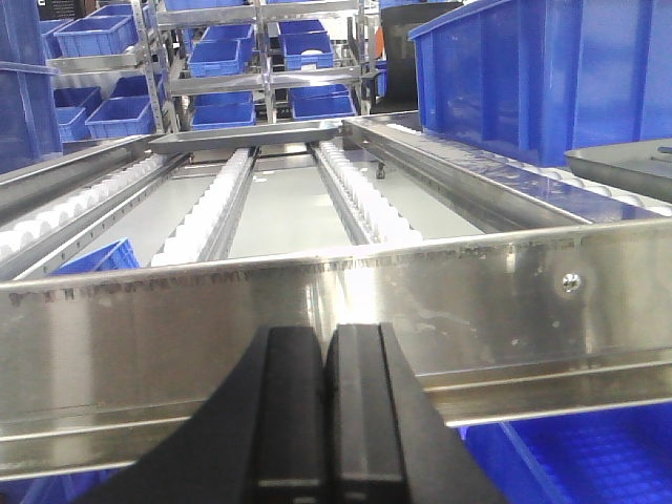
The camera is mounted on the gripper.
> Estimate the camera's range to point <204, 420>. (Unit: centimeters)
approx. 8.0 cm
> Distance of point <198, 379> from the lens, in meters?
approx. 0.234 m
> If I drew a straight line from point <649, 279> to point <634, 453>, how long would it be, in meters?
approx. 0.776 m
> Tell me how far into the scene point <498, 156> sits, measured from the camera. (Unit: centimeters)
approx. 55.6 cm
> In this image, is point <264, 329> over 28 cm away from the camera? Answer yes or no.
no
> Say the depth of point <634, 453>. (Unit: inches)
approx. 33.3 in
